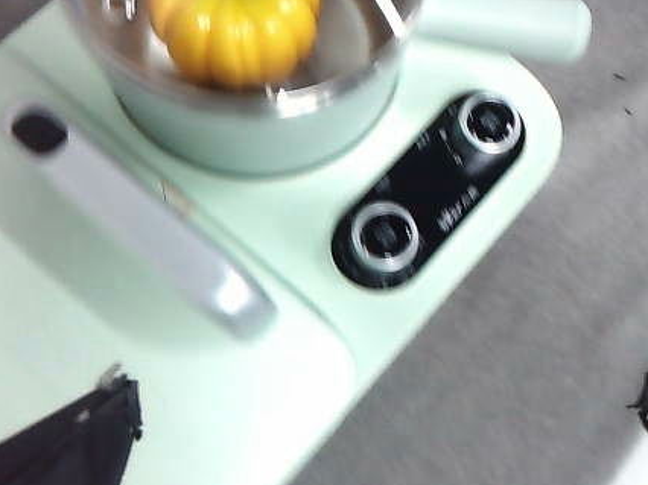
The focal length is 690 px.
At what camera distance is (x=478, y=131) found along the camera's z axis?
1.141 ft

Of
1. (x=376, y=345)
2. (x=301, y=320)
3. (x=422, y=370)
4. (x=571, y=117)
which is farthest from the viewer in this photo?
(x=571, y=117)

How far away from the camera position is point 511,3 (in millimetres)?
315

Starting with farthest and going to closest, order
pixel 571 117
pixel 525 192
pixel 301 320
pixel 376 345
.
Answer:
pixel 571 117 → pixel 525 192 → pixel 376 345 → pixel 301 320

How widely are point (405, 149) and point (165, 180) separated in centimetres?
12.2

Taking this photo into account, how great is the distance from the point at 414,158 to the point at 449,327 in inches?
4.14

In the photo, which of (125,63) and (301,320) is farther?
(301,320)

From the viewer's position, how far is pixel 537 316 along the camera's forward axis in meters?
0.40

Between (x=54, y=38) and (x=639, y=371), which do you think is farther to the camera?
(x=639, y=371)

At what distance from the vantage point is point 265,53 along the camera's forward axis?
0.33 m

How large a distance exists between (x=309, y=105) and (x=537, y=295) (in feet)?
0.68

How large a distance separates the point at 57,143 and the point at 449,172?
18.5 centimetres

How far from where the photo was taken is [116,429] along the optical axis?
0.12 m

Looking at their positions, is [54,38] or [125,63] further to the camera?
[54,38]

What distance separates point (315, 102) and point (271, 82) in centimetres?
7.7

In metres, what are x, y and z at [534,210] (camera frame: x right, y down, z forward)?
(0.130, -0.020, 0.417)

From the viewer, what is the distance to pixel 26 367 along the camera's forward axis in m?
0.30

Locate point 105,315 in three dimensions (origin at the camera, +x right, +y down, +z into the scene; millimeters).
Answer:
(-93, 31, 308)

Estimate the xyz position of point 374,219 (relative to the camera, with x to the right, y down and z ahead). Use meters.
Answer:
(0.025, -0.011, 0.334)

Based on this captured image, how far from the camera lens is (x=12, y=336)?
1.003ft

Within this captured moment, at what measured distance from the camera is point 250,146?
30.9 cm

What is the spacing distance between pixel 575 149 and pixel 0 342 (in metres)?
0.33

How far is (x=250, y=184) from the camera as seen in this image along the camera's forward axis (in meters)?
0.35
